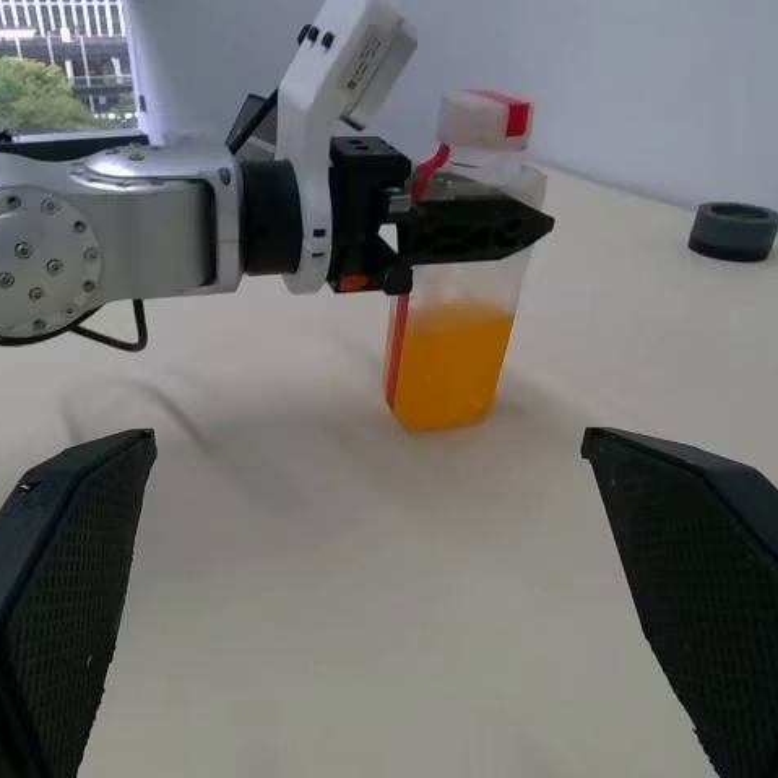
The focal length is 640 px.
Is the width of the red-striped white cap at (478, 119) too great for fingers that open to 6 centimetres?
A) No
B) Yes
A) No
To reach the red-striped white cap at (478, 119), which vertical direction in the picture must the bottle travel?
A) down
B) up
B) up
